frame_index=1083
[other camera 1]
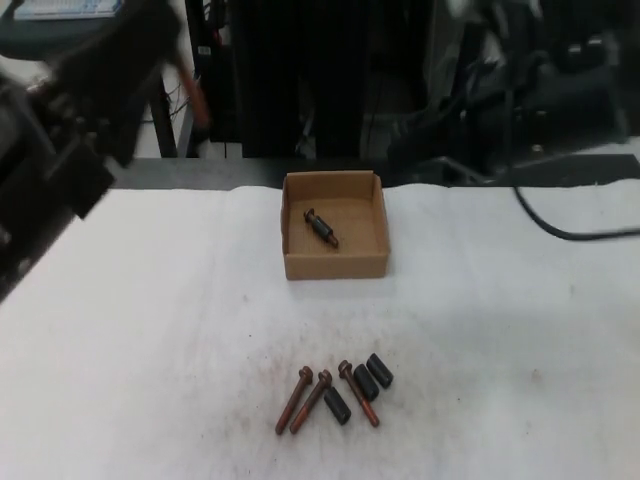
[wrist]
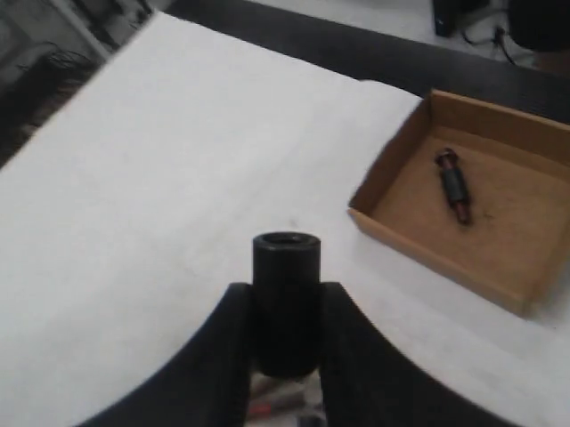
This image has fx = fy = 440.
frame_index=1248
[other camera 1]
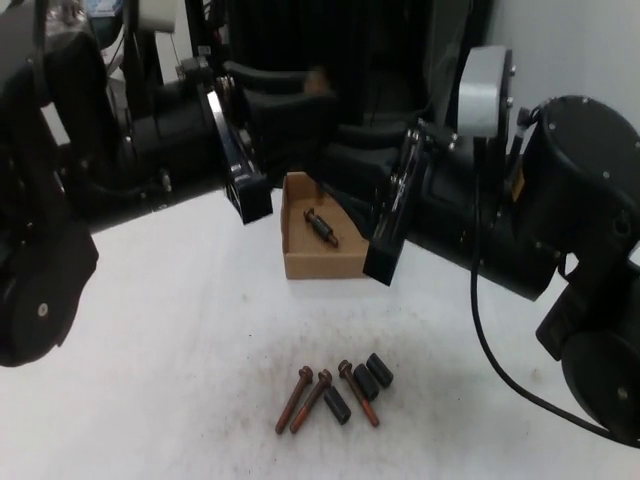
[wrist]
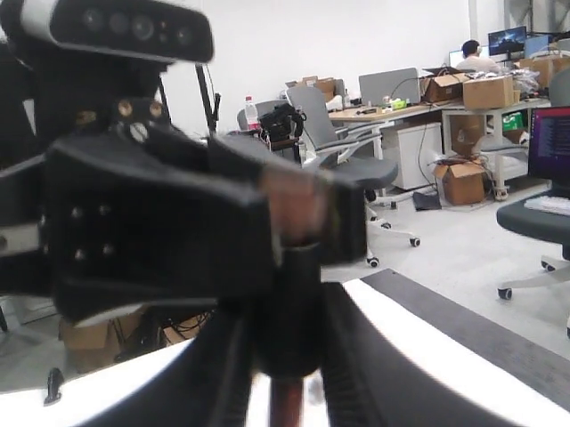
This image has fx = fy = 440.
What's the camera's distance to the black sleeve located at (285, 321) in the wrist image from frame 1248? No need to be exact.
Approx. 104 mm

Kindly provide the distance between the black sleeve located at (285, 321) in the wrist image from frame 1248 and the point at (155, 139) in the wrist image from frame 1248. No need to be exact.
Approx. 92 mm

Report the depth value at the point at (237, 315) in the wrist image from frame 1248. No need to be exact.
Approx. 96 mm

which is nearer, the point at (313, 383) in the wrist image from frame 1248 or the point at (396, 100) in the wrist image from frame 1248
The point at (313, 383) in the wrist image from frame 1248

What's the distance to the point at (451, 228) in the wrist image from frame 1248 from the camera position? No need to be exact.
Approx. 2877 mm

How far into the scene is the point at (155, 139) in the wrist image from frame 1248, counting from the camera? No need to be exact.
Approx. 164 mm

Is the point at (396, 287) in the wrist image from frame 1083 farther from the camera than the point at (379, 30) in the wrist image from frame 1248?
No

